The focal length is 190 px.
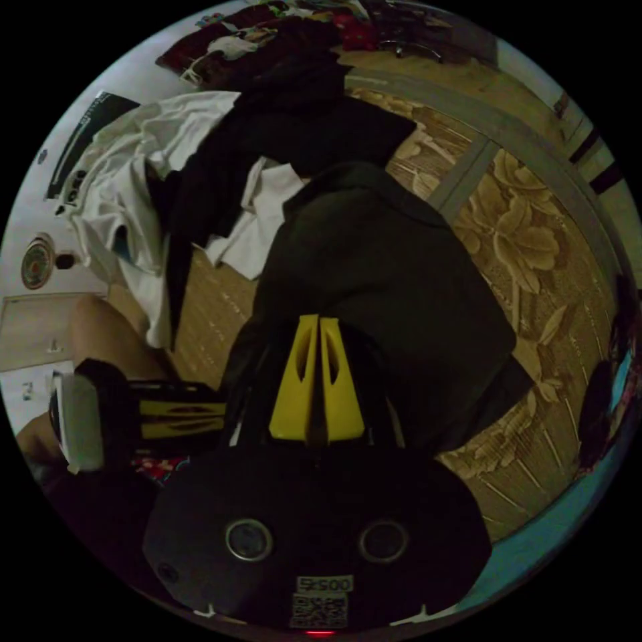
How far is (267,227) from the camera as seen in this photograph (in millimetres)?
226

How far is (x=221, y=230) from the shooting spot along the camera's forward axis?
243 millimetres

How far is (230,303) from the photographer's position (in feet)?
0.857

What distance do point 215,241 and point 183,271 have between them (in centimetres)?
10.5

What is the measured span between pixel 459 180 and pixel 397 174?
0.079 m

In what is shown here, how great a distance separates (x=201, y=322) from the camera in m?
0.283

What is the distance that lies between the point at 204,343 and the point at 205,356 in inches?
0.88

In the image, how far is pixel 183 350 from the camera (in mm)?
303

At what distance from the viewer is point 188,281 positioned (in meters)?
0.289

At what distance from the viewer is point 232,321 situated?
26.1 centimetres

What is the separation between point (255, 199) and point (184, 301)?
22.4 centimetres

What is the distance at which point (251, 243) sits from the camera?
0.793 feet

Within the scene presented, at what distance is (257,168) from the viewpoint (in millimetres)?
190

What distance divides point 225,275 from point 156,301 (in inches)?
6.23

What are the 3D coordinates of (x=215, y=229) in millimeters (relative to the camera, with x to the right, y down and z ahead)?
(-168, -151, 242)

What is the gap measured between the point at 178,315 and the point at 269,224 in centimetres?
25.3

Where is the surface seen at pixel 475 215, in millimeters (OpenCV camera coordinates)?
(179, -128, 151)

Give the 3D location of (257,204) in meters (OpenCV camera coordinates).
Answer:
(-0.091, -0.168, 0.219)
